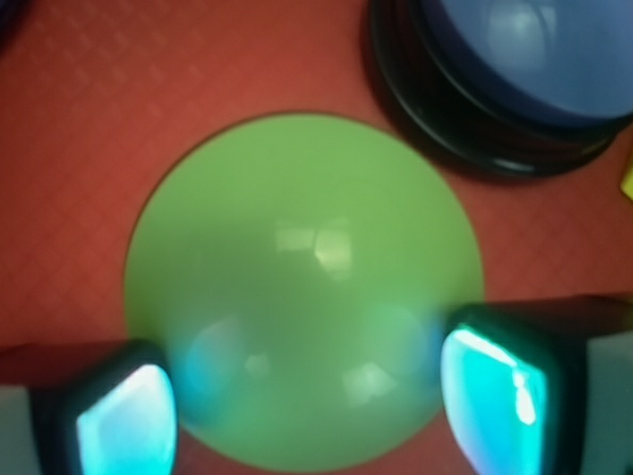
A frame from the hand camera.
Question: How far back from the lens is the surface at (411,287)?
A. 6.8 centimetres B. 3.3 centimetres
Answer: A

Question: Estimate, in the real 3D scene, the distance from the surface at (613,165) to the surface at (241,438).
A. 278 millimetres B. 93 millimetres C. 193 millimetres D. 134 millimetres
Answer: D

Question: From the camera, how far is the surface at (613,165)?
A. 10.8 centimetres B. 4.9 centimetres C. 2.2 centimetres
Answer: A

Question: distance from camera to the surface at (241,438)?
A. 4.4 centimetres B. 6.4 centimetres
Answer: B

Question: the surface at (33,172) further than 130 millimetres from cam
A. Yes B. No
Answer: B

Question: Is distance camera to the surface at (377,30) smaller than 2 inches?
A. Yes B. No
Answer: B

